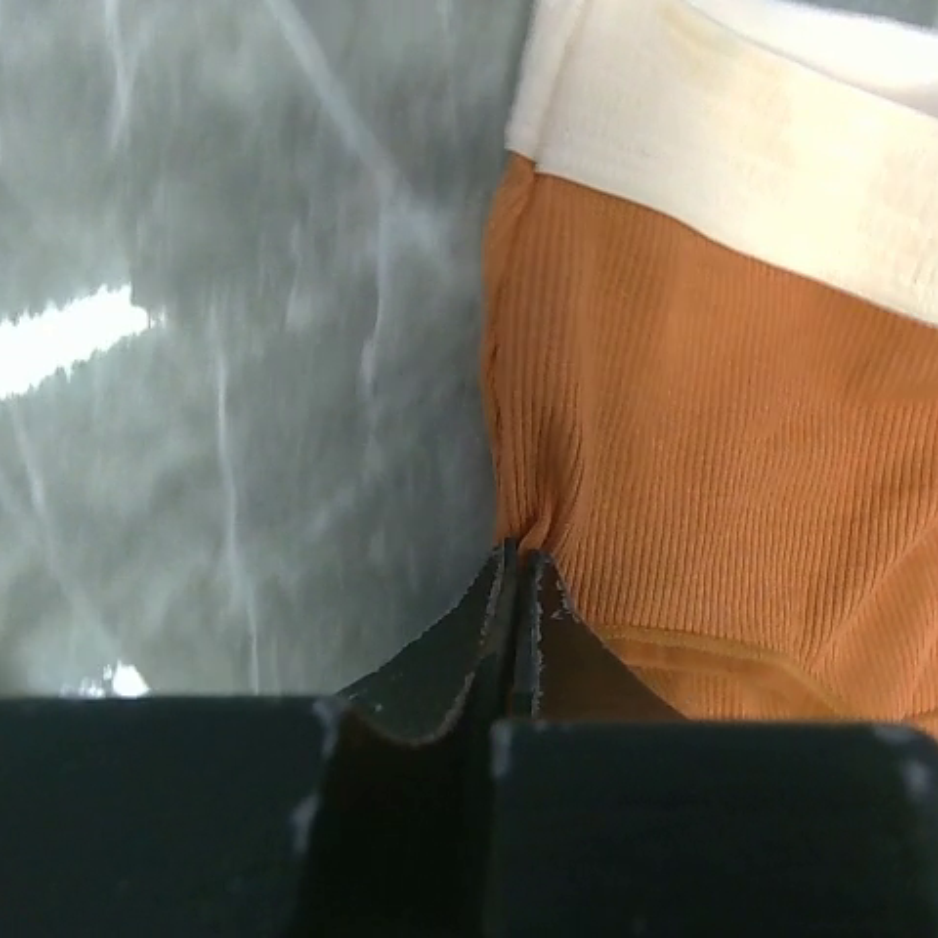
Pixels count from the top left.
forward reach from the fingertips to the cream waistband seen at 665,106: 63 millimeters
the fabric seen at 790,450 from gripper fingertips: 65 millimeters
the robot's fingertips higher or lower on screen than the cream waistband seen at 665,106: Lower
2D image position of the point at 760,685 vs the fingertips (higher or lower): Lower
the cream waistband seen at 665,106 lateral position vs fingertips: Right 26 millimeters
